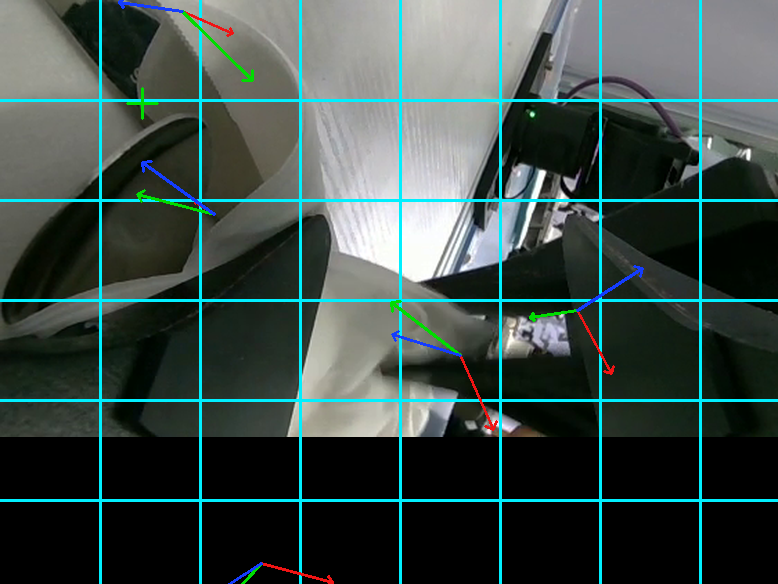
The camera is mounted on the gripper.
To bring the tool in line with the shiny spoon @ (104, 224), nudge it left.
